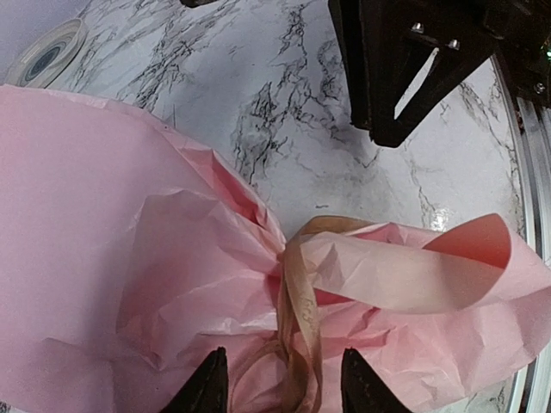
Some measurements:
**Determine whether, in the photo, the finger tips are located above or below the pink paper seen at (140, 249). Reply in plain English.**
The finger tips appear below the pink paper seen at (140, 249) in the photo.

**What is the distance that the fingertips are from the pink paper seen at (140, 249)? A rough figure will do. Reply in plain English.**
The gap is 7cm.

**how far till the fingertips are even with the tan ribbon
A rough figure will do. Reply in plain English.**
Roughly 3cm.

